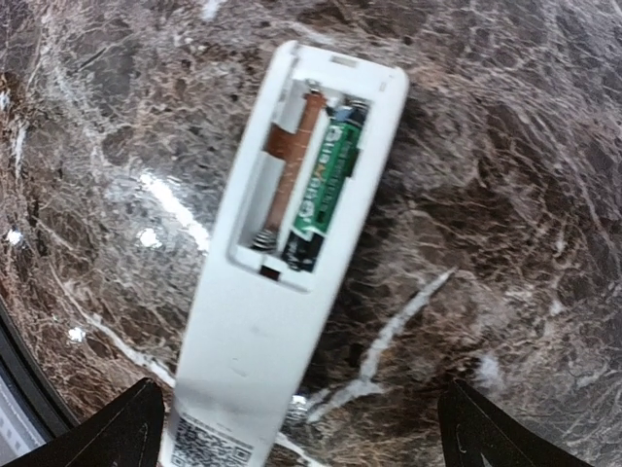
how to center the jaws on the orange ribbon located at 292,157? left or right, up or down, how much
Jog 0.3 centimetres left and 6.9 centimetres up.
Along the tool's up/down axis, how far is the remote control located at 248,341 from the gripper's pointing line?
I'd say 2.5 centimetres up.
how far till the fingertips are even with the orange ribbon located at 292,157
Still 2.2 centimetres.
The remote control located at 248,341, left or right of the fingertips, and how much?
1.5 centimetres left, roughly.
